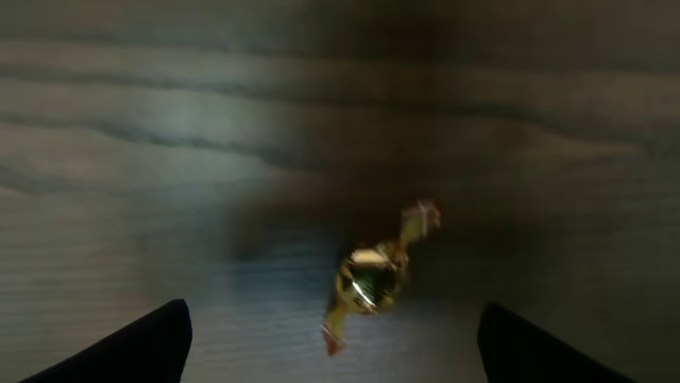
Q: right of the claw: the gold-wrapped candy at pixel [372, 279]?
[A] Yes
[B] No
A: A
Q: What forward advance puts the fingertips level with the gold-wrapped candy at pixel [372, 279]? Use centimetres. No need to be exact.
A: 1 cm
